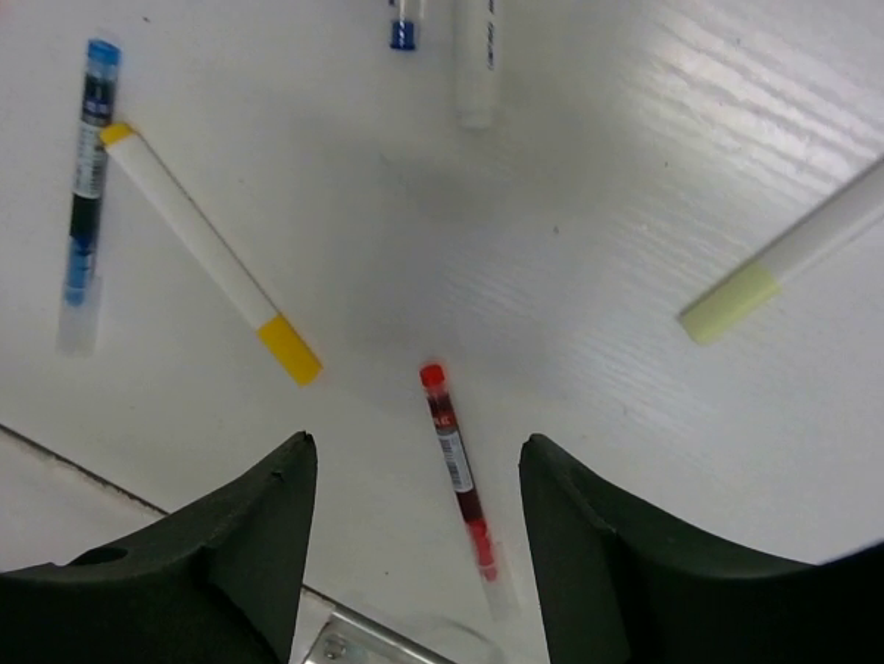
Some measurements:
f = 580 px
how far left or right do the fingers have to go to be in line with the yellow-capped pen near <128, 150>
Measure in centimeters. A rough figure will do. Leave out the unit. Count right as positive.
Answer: -11
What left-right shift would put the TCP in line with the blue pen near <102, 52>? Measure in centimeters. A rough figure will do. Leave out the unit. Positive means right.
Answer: -11
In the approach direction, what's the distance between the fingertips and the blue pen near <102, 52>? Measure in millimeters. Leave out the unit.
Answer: 135
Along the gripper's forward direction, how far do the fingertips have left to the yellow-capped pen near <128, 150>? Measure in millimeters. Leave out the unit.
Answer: 121
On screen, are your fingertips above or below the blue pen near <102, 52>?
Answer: below
